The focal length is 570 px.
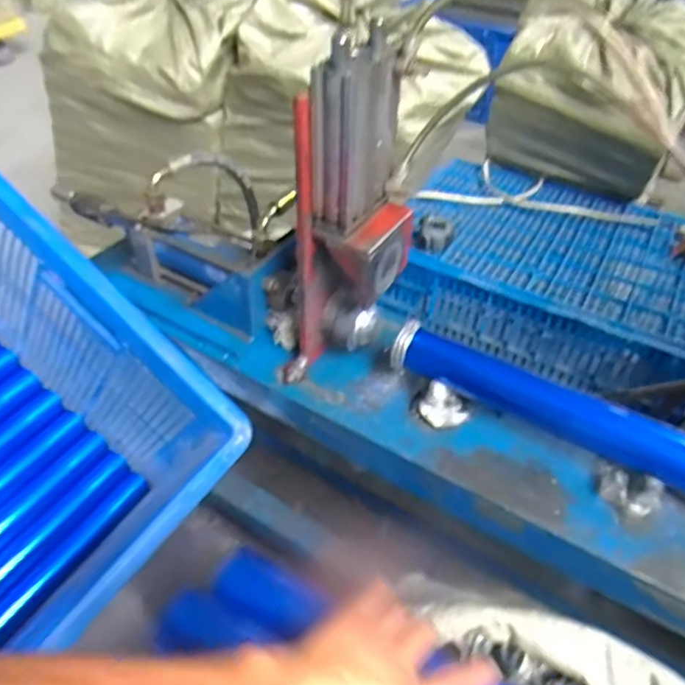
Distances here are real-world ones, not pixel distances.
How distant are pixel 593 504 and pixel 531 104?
0.877 metres

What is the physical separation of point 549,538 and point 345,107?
16.99 inches

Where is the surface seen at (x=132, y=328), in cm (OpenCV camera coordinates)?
(-26.6, -1.8, 71.5)

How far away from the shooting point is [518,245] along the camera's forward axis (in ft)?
3.573

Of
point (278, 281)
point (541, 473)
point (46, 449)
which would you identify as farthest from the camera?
point (46, 449)

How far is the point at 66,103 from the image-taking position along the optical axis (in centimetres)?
108.4

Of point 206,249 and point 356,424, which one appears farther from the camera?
point 206,249

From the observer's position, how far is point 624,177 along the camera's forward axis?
108.2cm

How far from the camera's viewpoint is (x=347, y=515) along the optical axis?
1078 millimetres

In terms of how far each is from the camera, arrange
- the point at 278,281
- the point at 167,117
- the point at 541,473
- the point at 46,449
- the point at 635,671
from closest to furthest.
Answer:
the point at 635,671 → the point at 541,473 → the point at 278,281 → the point at 46,449 → the point at 167,117

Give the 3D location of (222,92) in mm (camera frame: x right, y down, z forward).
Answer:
(-215, -449, 1017)

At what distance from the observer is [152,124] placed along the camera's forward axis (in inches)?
43.64

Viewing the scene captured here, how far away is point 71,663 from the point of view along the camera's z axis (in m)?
0.306

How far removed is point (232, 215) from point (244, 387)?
2.207 ft

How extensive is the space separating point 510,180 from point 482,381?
0.774 meters

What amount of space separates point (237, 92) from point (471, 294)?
1.821ft

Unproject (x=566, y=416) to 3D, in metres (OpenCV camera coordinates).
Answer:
(0.242, 0.080, 0.612)

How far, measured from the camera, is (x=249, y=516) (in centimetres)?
90.9

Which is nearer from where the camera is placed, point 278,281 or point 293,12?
point 278,281

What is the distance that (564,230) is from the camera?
3.715 ft

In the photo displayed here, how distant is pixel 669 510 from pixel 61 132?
124.6 cm

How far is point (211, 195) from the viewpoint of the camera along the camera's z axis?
1227 millimetres

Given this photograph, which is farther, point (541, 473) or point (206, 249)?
point (206, 249)
